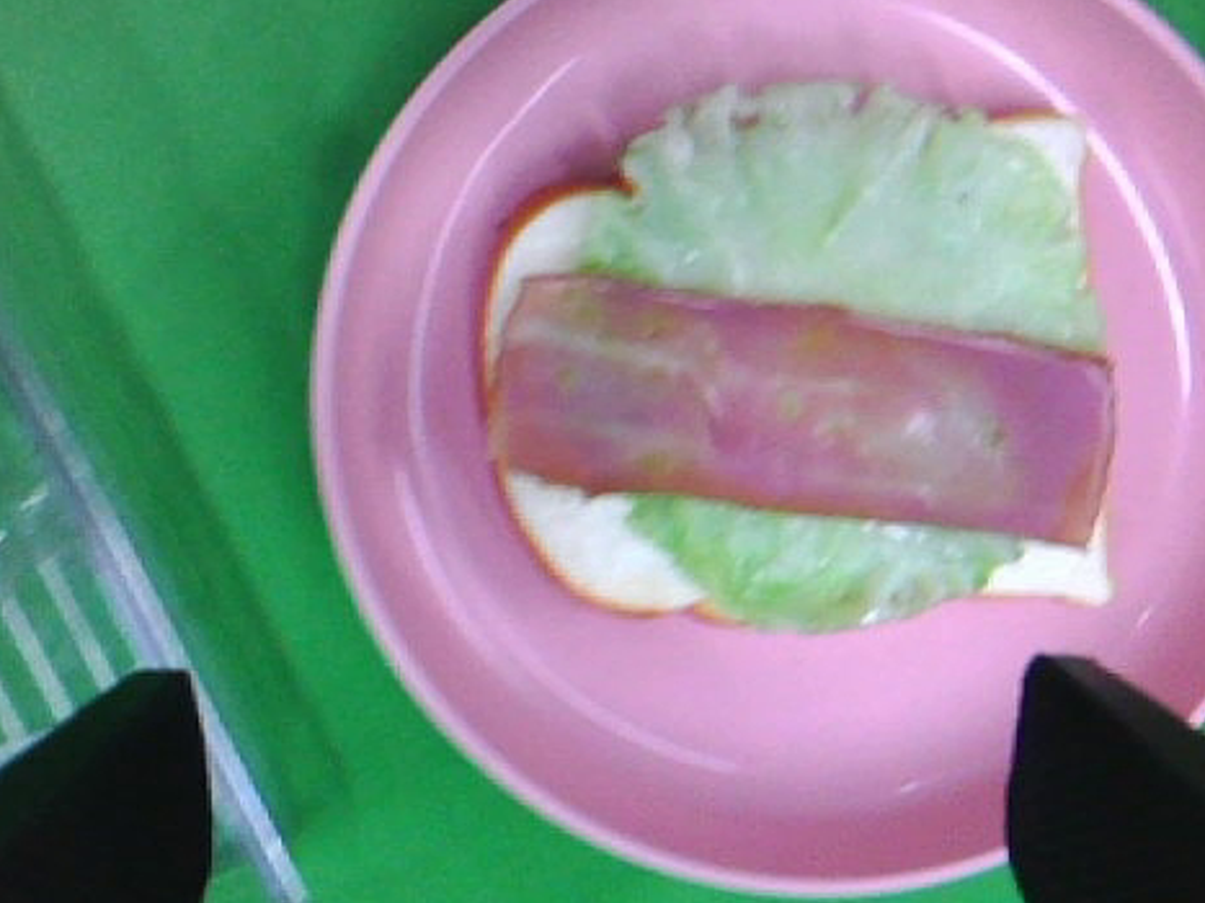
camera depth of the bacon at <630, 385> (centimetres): 25
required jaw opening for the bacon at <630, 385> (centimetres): 4
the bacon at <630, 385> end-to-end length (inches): 5
